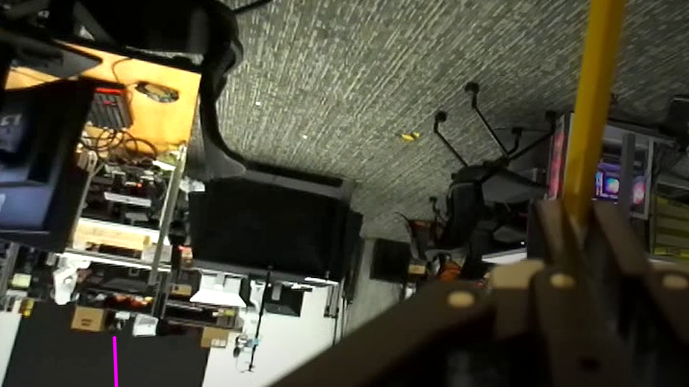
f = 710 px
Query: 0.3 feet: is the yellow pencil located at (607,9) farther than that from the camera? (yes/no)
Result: yes
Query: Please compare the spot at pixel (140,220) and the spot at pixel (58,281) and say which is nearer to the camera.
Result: the spot at pixel (140,220)
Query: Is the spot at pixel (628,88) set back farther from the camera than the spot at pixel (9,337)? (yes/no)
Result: no
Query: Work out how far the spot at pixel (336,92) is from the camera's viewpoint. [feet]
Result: 13.0 feet
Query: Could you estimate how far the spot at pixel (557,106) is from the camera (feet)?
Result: 11.7 feet
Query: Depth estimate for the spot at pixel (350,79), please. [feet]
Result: 12.2 feet
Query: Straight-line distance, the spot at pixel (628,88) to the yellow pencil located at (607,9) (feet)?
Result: 11.1 feet
